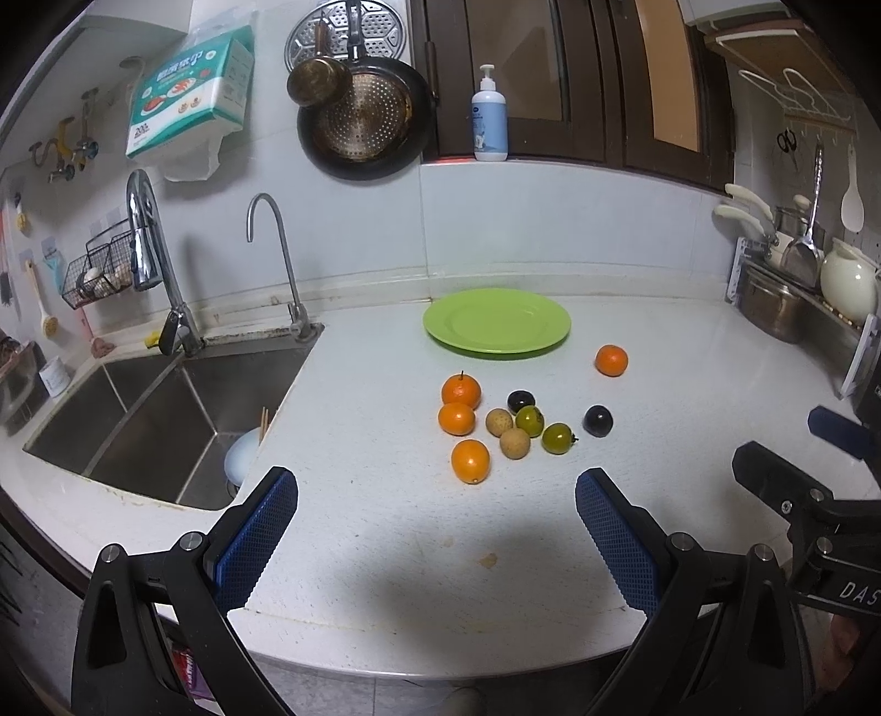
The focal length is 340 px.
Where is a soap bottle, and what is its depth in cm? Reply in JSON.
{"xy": [488, 105], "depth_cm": 42.1}
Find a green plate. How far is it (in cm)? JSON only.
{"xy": [500, 321], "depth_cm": 50.1}
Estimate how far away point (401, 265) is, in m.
0.582
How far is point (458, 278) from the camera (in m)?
0.583
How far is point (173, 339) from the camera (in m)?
0.466
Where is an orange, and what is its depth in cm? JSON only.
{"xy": [469, 458], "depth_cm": 26.0}
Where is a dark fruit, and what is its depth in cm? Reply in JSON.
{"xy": [598, 421], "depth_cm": 29.1}
